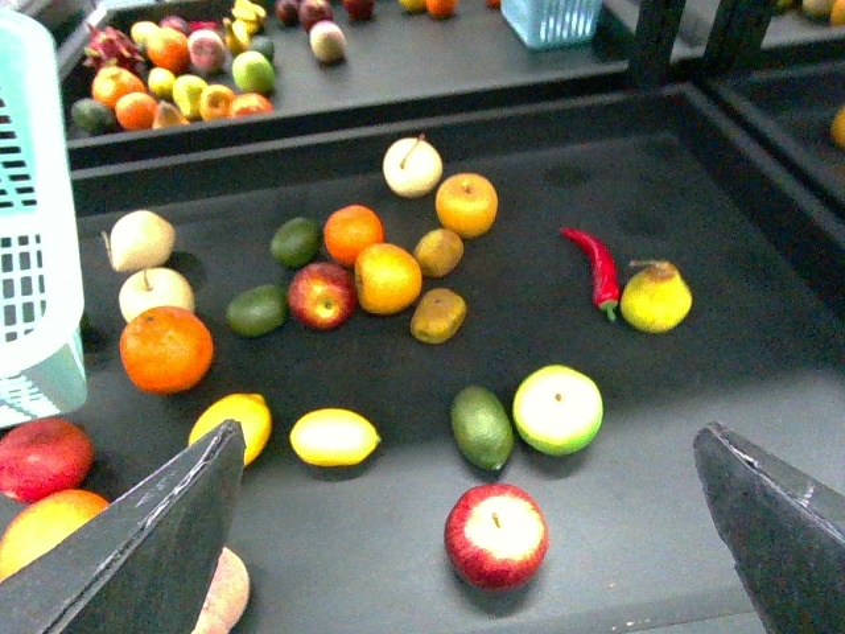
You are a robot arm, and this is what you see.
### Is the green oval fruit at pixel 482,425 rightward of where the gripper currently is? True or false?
true

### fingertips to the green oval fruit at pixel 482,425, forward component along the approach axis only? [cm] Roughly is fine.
30 centimeters

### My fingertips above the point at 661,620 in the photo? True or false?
true

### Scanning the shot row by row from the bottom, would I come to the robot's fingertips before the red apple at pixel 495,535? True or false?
false

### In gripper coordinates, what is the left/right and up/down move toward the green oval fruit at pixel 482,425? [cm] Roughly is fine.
5 centimeters to the right, 26 centimeters down

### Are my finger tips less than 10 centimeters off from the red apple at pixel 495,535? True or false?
false

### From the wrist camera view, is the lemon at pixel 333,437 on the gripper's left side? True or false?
true

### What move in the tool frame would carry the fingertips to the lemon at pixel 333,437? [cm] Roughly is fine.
9 centimeters to the left, 27 centimeters down, 30 centimeters forward

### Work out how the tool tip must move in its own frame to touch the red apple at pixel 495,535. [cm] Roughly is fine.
5 centimeters to the right, 27 centimeters down, 19 centimeters forward

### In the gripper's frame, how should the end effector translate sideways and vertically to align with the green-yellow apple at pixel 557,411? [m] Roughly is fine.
0.12 meters to the right, 0.25 meters down

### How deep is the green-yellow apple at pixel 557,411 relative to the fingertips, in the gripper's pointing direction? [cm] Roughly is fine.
31 centimeters

